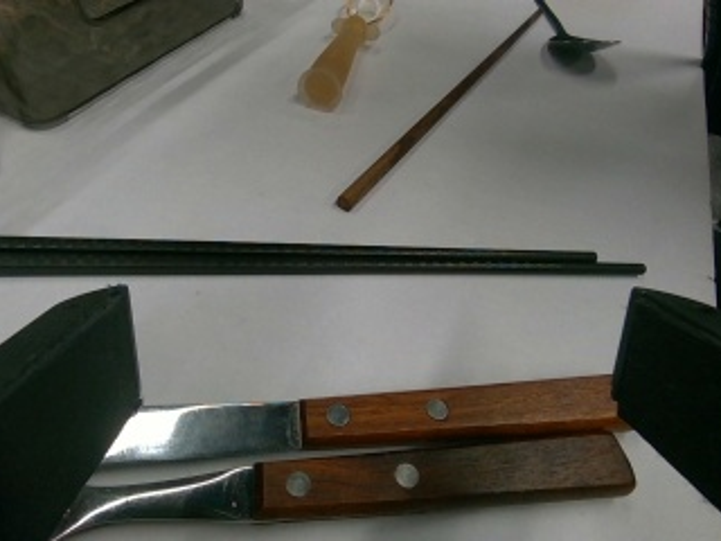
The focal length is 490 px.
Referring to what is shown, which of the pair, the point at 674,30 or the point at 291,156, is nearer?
the point at 291,156

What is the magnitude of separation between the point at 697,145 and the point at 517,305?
165mm

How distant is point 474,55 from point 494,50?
15mm

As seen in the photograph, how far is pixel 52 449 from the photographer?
0.209ft

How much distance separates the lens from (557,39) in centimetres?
30.7

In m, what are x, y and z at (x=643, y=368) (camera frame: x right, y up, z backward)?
(0.042, -0.015, -0.076)

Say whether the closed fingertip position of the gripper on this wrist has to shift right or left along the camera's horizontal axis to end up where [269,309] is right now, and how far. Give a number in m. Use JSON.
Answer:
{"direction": "left", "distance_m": 0.032}

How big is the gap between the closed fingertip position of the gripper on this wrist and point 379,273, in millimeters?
60

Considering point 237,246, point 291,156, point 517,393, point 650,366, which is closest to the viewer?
point 650,366

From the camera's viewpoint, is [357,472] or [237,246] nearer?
[357,472]

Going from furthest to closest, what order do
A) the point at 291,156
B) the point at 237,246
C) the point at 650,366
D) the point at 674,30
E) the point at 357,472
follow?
1. the point at 674,30
2. the point at 291,156
3. the point at 237,246
4. the point at 357,472
5. the point at 650,366

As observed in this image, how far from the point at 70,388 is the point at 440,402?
94mm

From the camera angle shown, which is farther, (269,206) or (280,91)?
(280,91)

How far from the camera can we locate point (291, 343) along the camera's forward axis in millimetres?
150

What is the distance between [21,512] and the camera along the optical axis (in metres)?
0.06

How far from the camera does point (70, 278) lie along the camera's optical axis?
0.497ft

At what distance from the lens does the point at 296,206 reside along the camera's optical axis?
0.19m

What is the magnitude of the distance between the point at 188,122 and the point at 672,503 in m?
0.22

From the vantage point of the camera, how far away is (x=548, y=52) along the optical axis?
0.31m

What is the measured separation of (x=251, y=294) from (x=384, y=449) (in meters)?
0.07

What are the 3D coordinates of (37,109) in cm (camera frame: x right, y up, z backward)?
(-12.9, 6.4, -18.7)

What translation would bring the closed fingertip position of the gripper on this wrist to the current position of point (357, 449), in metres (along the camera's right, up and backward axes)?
(-0.004, -0.039, -0.013)

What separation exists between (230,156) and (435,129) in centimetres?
9.8

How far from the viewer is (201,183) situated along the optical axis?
0.616 ft

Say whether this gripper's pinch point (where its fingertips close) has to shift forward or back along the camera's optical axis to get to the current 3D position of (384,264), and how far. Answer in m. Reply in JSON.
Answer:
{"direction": "forward", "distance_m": 0.059}

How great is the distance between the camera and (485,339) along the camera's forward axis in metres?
0.16

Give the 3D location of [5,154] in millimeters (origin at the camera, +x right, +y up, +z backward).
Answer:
(-138, 45, -181)
